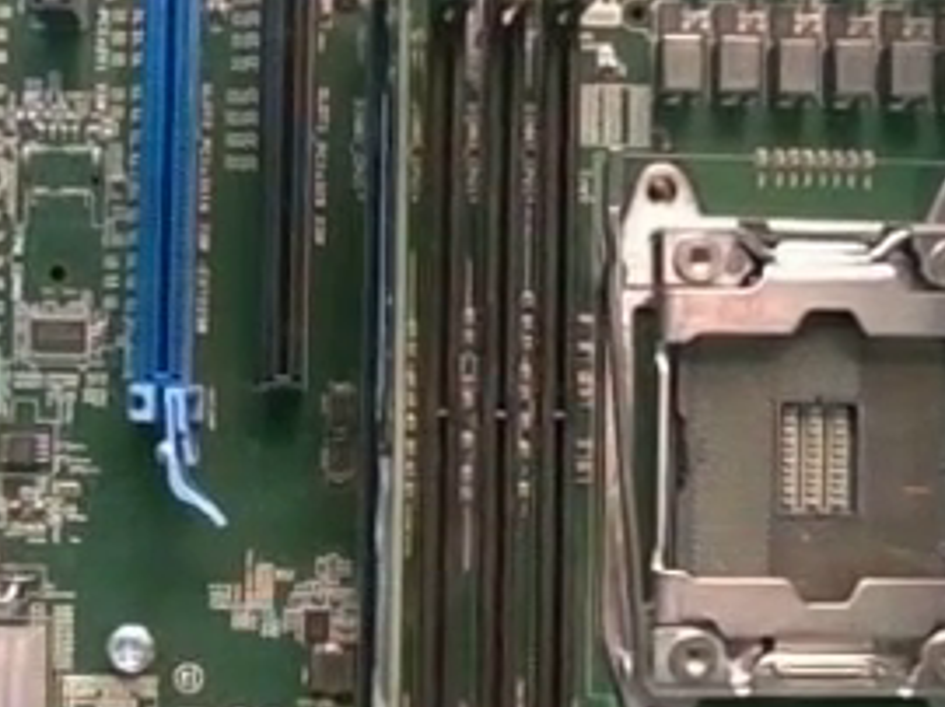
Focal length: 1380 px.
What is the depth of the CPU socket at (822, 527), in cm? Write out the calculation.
Actual size ~ 8.5 cm
Edge pixels: (822, 222), (822, 698)
Size in pixels = 698 - 222 = 476 px
Depth = focal length * actual size / size in pixels = 1380 * 8.5 / 476 = 24.6 cm
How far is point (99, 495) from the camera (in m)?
0.25
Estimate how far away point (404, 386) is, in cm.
23.8
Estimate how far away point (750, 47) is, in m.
0.25
